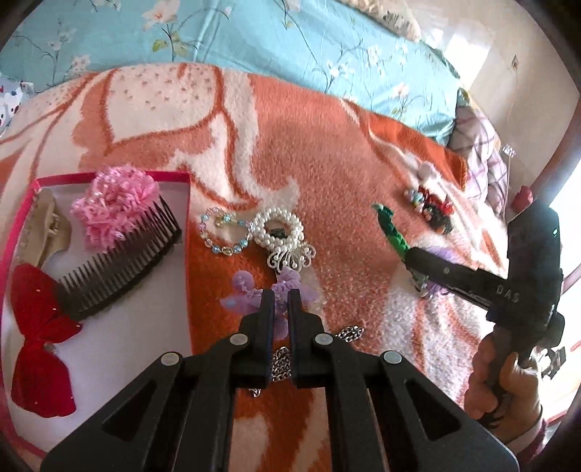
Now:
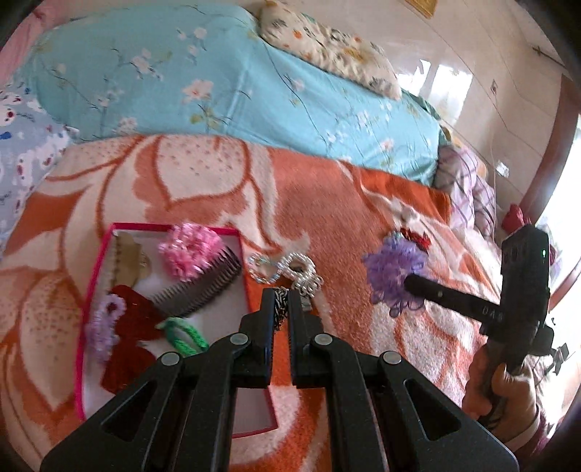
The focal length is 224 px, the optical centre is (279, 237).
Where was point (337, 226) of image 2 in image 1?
[339, 175]
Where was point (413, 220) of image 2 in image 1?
[432, 180]
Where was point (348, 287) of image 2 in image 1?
[352, 264]
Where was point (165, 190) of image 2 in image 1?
[108, 130]
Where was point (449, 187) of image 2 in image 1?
[466, 151]
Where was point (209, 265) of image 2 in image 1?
[134, 228]
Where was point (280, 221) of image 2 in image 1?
[259, 164]
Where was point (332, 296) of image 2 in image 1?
[327, 278]
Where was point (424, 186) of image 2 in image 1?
[440, 146]
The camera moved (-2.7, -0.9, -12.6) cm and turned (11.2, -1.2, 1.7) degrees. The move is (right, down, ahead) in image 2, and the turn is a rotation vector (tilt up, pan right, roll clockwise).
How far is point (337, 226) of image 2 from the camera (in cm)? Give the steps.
Match in image 1: (339, 175)
Lens distortion: small
With the camera's turn undone = (339, 175) rotated by (-11.2, 1.2, -1.7) degrees = (341, 218)
Parallax in y = 218 - 226 = -8 px, too small to triangulate
Depth ~ 45.6 cm
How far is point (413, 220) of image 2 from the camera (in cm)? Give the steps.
Match in image 1: (432, 180)
Lens distortion: too large to triangulate
Depth ~ 53.0 cm
